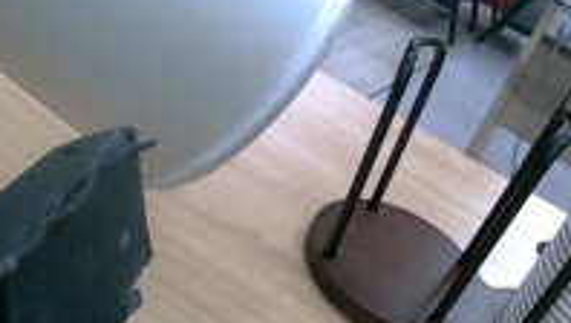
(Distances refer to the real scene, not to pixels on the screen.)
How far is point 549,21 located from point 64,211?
153.6cm

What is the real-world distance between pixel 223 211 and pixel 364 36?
2645mm

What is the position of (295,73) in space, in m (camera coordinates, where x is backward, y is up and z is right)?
(-0.121, 0.017, 0.002)

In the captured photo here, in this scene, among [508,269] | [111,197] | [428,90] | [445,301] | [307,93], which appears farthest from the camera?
[307,93]

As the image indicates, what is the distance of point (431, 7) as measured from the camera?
3826 mm

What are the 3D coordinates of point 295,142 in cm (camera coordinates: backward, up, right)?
(-45.0, 1.4, 0.8)

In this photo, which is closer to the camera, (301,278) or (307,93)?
(301,278)

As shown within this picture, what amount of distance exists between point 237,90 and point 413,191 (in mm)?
345

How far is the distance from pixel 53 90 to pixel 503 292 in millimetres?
305

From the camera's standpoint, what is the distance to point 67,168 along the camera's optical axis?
79 mm

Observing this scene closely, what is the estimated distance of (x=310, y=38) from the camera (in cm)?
12.1

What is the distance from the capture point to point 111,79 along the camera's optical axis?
0.120 m

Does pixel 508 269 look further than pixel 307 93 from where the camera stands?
No

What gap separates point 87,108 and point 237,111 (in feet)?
0.097

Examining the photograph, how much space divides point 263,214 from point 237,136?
244 mm

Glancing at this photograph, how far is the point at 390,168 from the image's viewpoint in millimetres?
374

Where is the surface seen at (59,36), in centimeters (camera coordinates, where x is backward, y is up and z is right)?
(-11.4, 2.2, -3.9)

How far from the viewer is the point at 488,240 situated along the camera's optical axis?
29.0 centimetres

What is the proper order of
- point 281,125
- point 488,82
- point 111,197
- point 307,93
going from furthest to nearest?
point 488,82, point 307,93, point 281,125, point 111,197

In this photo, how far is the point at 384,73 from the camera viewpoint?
2572 millimetres

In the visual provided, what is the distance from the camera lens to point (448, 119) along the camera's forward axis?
2364 millimetres

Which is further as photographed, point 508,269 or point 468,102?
point 468,102

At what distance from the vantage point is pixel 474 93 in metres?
2.731
